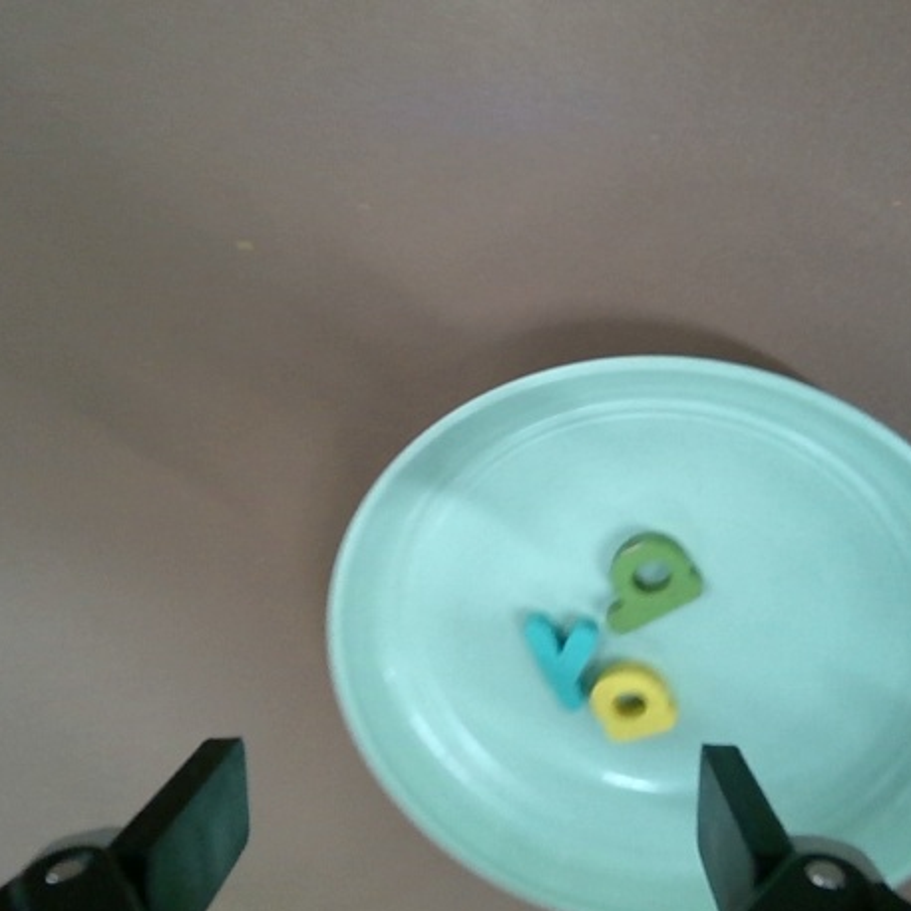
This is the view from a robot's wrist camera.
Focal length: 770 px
Centering the claw on the green plate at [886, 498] means moving it eleven centimetres to the right and five centimetres up.
Depth-wise, along the approach, the green plate lies in front of the fingers by four centimetres.
